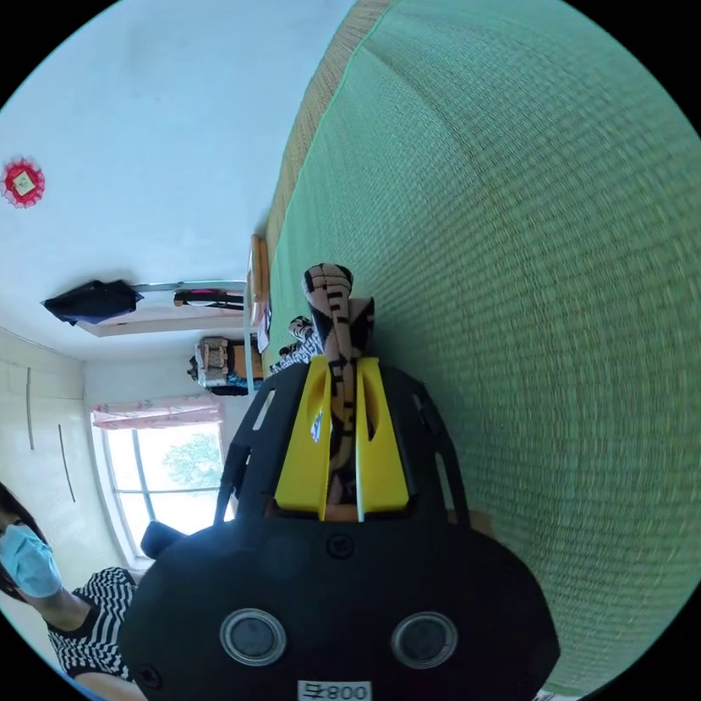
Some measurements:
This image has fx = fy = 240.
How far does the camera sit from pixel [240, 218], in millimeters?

1096 mm

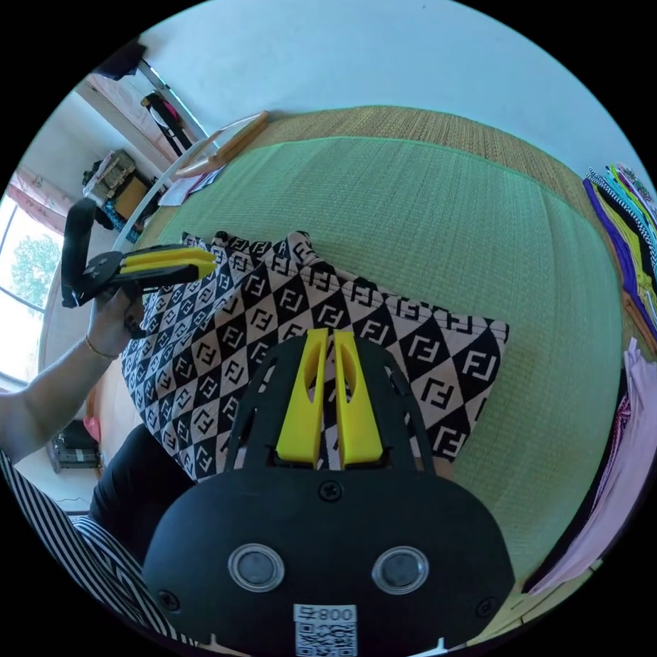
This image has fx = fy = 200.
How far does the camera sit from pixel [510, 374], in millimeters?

201 mm

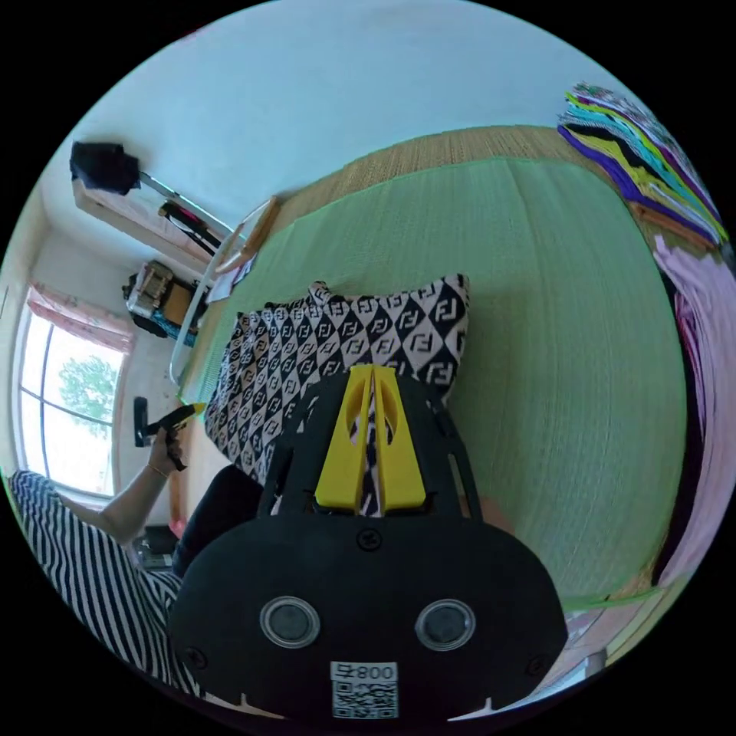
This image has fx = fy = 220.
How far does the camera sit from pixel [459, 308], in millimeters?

257 mm

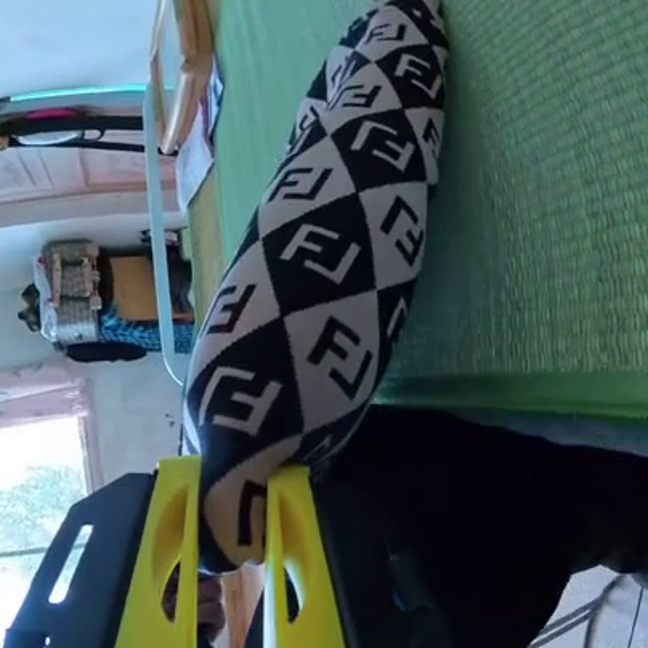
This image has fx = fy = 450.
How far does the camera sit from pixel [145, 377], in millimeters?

3757 mm

